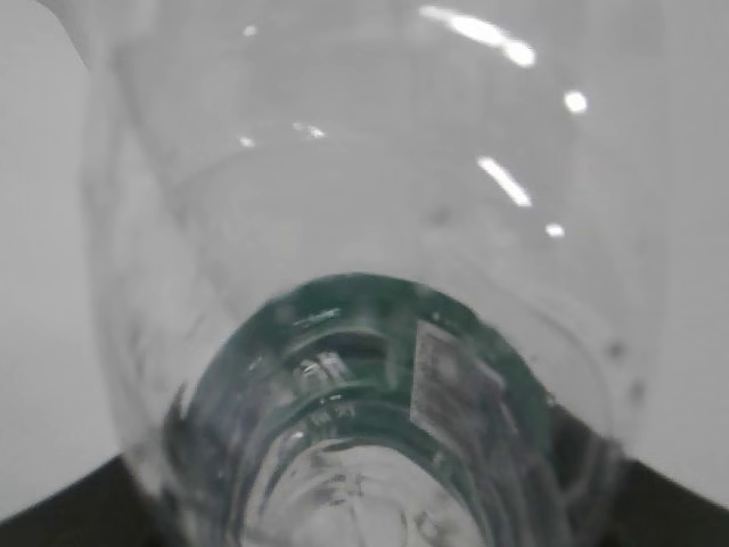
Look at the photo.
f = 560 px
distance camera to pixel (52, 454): 32 cm
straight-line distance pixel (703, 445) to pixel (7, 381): 42 cm
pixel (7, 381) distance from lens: 34 cm
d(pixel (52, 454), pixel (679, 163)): 41 cm
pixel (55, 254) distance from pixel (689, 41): 47 cm
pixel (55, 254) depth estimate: 44 cm
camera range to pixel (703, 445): 34 cm
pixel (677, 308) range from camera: 35 cm
